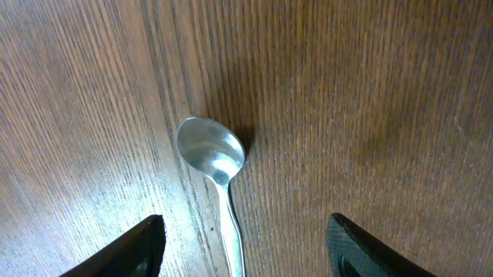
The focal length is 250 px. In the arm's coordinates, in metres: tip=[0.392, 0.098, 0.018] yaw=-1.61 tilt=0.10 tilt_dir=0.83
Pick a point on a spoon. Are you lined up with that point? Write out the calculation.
Spoon: pixel (211, 149)
Going straight down, the gripper lands at: (250, 188)
Error right in the picture ≈ -0.017 m
Error up in the picture ≈ 0.021 m
Picture right, in the arm's axes = (cos(yaw), sin(yaw)) = (cos(-1.61), sin(-1.61)) = (-0.039, -0.999)
Picture up, in the arm's axes = (-sin(yaw), cos(yaw)) = (0.999, -0.039)
Move = error right × picture right + error up × picture up = -0.017 × (-0.039, -0.999) + 0.021 × (0.999, -0.039) = (0.022, 0.016) m
New position = tip + move = (0.392, 0.098) + (0.022, 0.016) = (0.414, 0.114) m
Distance to move = √(0.022² + 0.016²) = 0.027 m
Lined up (within 0.02 m)? 0.027 ≥ 0.02, so no
